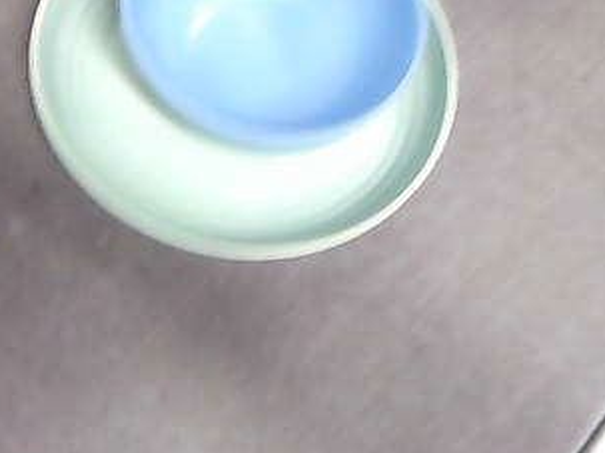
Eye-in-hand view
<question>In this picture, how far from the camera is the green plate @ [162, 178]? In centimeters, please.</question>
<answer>41.3 cm</answer>
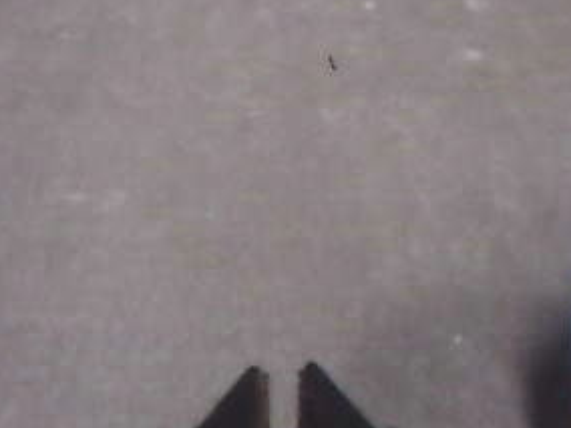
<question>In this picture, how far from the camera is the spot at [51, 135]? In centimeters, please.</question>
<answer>40.7 cm</answer>
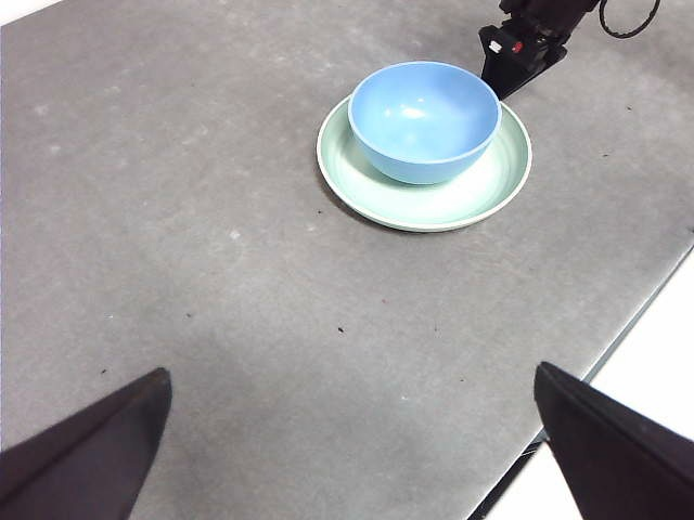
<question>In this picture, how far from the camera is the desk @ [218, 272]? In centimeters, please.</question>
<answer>42.0 cm</answer>
